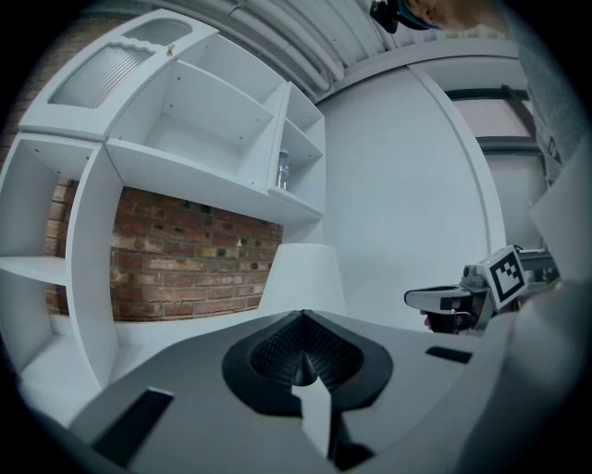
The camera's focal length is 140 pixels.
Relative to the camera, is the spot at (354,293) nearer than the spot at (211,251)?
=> no
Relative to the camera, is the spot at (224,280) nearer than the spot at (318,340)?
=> no
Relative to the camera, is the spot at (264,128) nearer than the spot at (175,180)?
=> no
